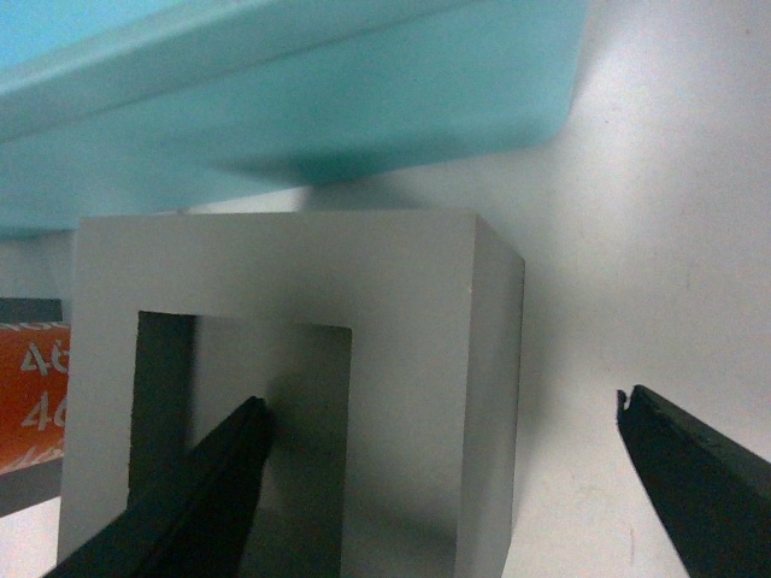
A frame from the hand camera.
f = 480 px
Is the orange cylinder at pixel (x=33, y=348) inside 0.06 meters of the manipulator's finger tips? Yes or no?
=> No
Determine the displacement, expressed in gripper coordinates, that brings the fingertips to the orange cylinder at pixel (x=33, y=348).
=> 0.121 meters to the left, 0.021 meters down, 0.047 meters forward
